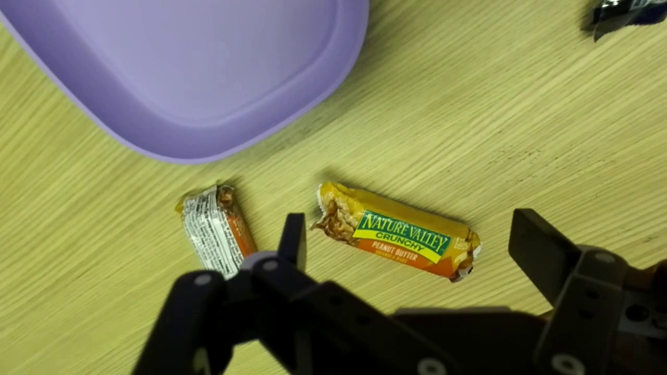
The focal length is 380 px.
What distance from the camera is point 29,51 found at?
21.8 cm

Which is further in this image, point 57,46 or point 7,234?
point 7,234

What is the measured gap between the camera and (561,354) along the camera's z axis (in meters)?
0.07

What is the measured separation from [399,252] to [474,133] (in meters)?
0.10

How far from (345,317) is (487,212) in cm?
23.2

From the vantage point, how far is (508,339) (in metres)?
0.09

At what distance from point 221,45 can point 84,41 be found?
8.2cm

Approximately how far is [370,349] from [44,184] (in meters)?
0.32

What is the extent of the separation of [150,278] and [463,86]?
300 mm

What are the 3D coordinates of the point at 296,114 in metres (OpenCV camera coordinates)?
(-0.023, -0.043, 0.222)

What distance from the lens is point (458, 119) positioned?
0.844ft

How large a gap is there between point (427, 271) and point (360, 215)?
73mm

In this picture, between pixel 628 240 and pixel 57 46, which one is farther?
pixel 628 240

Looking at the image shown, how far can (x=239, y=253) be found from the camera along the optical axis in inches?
11.59

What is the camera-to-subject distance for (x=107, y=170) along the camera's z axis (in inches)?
11.28

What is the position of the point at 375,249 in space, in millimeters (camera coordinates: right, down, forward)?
(29, 47, 288)

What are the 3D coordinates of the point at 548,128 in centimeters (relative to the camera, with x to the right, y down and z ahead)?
(14.2, -4.0, 25.7)

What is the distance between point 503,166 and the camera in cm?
27.2

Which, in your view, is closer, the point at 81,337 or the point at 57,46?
the point at 57,46

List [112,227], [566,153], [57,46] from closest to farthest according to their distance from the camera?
[57,46] < [566,153] < [112,227]

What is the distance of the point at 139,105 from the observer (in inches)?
9.95

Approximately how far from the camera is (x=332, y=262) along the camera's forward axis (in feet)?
1.05

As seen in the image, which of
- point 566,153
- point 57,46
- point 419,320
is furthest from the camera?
point 566,153
